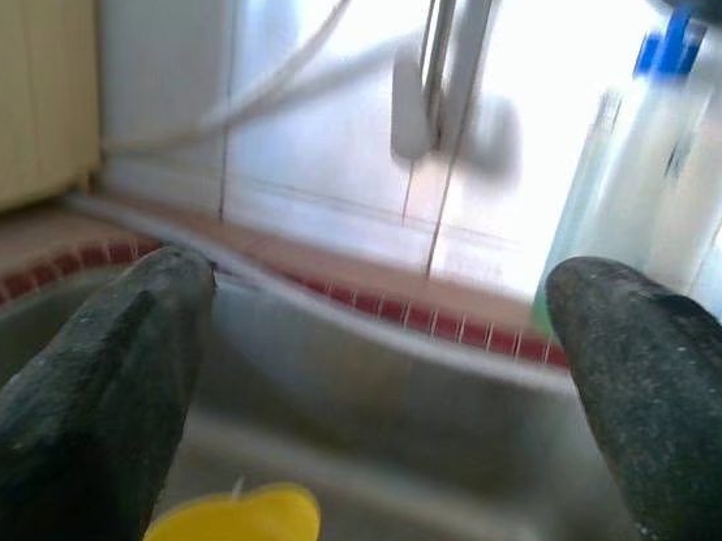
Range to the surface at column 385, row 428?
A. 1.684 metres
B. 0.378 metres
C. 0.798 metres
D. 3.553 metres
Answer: B
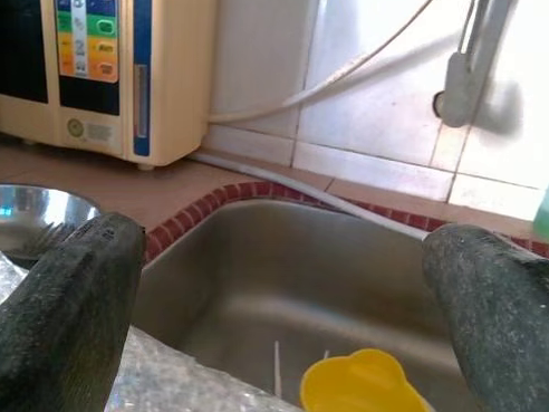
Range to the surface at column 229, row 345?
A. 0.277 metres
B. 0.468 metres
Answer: B
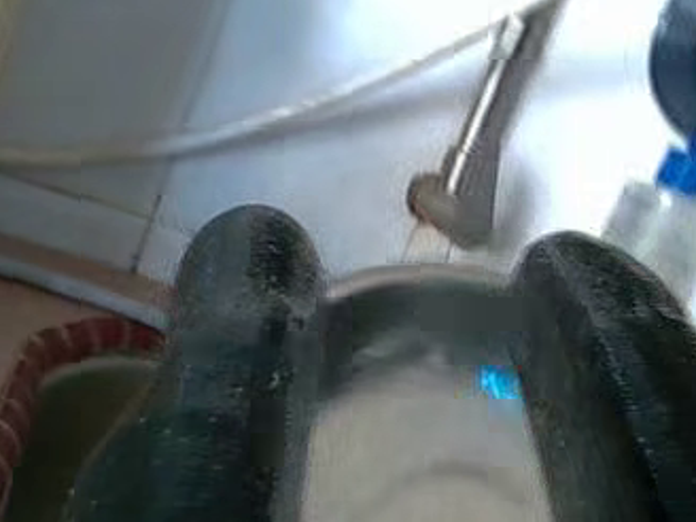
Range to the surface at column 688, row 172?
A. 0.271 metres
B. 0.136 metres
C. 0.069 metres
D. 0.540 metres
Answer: D
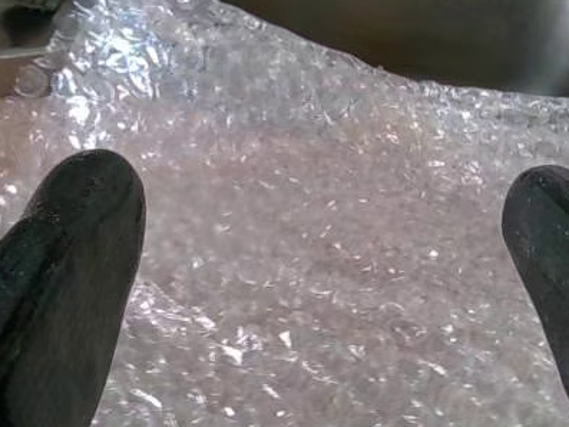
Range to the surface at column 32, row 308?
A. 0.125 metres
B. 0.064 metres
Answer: B
